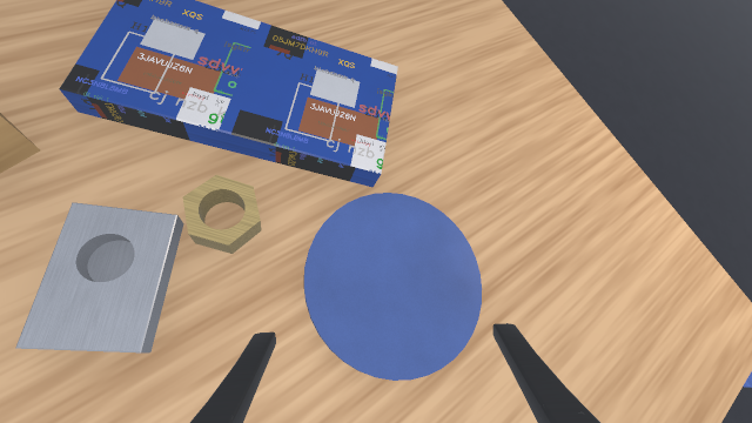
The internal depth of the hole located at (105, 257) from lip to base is 0.01 meters.
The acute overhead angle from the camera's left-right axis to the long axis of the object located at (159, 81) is 8 degrees.
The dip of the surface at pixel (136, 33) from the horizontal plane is 0 degrees.
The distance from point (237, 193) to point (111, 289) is 0.07 meters.
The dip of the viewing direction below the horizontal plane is 64 degrees.
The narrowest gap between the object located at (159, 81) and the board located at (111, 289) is 0.05 meters.
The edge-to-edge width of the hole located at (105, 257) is 0.02 meters.
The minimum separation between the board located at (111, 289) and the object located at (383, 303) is 0.06 meters.
